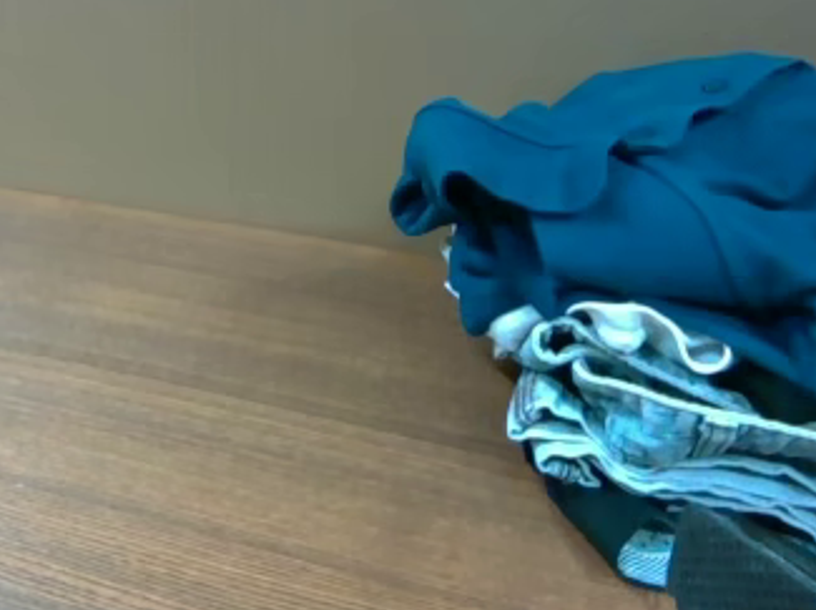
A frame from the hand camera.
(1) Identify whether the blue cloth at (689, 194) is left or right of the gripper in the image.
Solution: Right
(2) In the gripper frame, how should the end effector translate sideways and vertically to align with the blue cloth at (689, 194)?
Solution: Right by 17.0 centimeters / down by 5.8 centimeters
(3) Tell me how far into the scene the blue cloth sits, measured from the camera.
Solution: 35.7 centimeters
